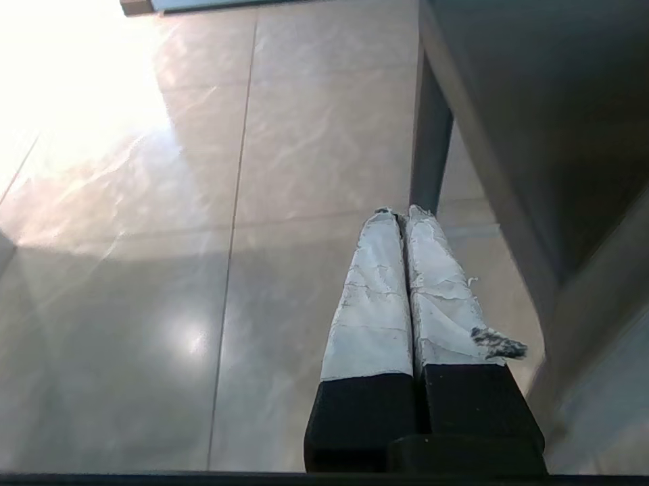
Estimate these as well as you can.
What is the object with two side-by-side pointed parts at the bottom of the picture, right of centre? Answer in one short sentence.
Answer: It is a gripper with two fingers.
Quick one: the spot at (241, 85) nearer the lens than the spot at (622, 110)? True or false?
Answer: False
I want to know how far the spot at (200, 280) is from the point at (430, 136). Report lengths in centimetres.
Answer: About 62.6 cm
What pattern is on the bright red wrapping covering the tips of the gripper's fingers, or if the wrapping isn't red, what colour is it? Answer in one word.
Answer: White
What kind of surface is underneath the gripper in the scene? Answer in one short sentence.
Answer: The gripper is above a tiled floor.
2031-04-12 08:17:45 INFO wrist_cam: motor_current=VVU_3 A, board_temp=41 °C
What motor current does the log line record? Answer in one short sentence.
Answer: The log line records a motor current of VVU_3 A.
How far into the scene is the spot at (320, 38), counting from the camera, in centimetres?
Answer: About 160.8 cm
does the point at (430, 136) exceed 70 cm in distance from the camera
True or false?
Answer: False
